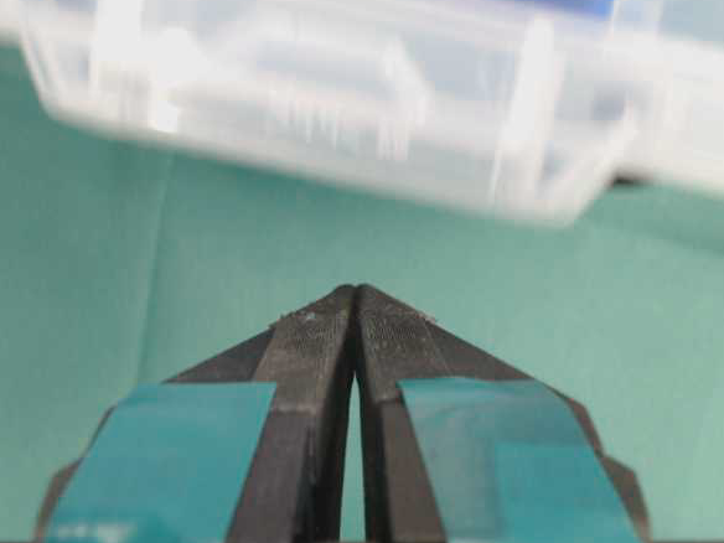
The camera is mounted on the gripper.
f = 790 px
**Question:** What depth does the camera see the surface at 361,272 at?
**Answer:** 290 millimetres or so.

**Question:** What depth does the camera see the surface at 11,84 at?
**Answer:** 278 millimetres or so.

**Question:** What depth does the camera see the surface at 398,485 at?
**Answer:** 73 millimetres or so.

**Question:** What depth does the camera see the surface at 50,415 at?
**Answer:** 305 millimetres or so.

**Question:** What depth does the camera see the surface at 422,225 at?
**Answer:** 286 millimetres or so.

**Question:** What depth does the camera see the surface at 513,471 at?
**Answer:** 74 millimetres or so.

